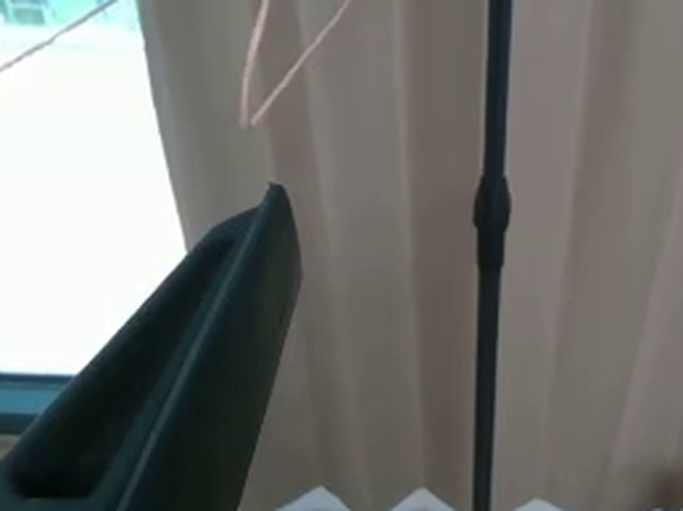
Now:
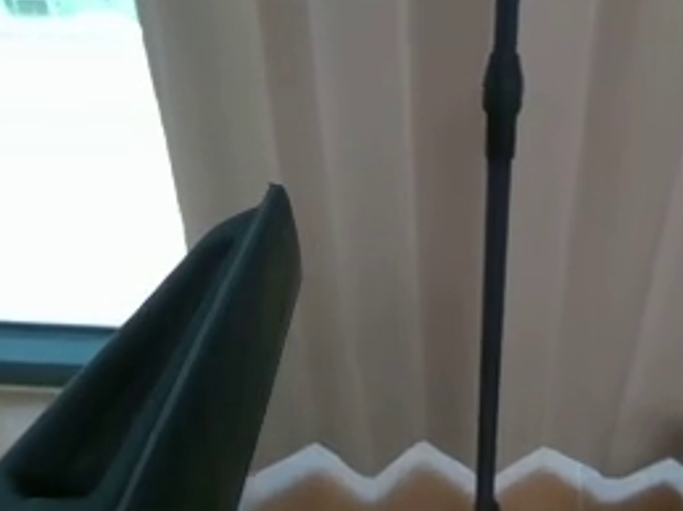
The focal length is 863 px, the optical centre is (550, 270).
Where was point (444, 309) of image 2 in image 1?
[443, 349]
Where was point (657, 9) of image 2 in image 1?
[665, 92]
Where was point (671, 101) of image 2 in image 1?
[674, 177]
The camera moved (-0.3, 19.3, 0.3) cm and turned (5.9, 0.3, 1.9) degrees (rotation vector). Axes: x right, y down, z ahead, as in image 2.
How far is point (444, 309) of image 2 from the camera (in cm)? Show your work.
In image 1: (443, 349)
Lens distortion: small
Without the rotation = (443, 349) rotated by (-5.9, -0.3, -1.9) degrees = (441, 444)
Parallax in y = 444 − 309 = 135 px
Pixels from centre = 444 − 270 = 174 px
Depth = (focal length × move down − pixels from centre × move ahead) ÷ parallax = (863 × 19.3 − 174 × 0.3) ÷ 135 = (16655.9 − 52.2) ÷ 135 = 16603.7 ÷ 135 = 123.0 cm
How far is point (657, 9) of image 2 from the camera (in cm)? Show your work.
In image 1: (665, 92)
Lens distortion: small
Without the rotation = (665, 92) rotated by (-5.9, -0.3, -1.9) degrees = (654, 180)
Parallax in y = 180 − 9 = 171 px
Pixels from centre = 180 − 270 = -90 px
Depth = (focal length × move down − pixels from centre × move ahead) ÷ parallax = (863 × 19.3 − (-90) × 0.3) ÷ 171 = (16655.9 − (-27)) ÷ 171 = 16682.9 ÷ 171 = 97.6 cm
